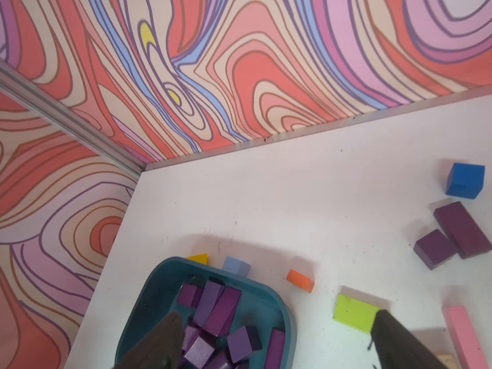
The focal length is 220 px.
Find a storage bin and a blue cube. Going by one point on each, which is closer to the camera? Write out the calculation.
Storage bin: at (289, 328), depth ≈ 24.2 cm
Blue cube: at (464, 180), depth ≈ 27.2 cm
Comparison: 24.2 < 27.2
Closer to the camera: storage bin
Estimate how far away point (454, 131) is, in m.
0.334
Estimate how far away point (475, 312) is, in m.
0.238
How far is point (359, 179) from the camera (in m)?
0.359
